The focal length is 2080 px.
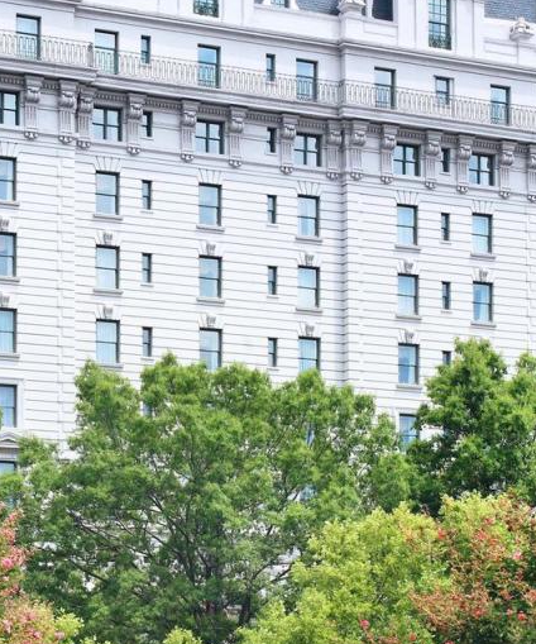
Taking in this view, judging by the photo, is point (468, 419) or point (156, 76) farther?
point (156, 76)

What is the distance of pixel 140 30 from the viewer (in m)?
76.4

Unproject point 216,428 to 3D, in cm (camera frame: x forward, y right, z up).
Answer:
(5347, -132, -272)

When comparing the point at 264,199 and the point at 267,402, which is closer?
the point at 267,402

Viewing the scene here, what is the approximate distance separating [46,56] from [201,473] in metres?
24.8

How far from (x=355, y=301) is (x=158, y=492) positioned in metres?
26.5

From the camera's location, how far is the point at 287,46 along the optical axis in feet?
261

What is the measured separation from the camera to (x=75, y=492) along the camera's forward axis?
53.3 meters

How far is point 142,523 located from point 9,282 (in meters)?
20.2

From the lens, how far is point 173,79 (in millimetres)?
76113

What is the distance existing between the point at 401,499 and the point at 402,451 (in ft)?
36.5

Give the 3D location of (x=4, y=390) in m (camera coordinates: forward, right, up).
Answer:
(70.92, -9.02, -2.34)

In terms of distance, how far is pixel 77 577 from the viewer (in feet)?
172

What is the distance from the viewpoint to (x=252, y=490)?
52972mm

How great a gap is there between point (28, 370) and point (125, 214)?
726 cm

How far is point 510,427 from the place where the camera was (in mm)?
56461

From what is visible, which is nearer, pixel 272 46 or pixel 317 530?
pixel 317 530

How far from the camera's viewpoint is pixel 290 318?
7776cm

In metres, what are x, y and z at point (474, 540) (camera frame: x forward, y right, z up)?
(26.23, 2.57, -2.73)

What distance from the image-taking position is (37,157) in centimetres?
7314

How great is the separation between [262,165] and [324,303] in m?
5.69
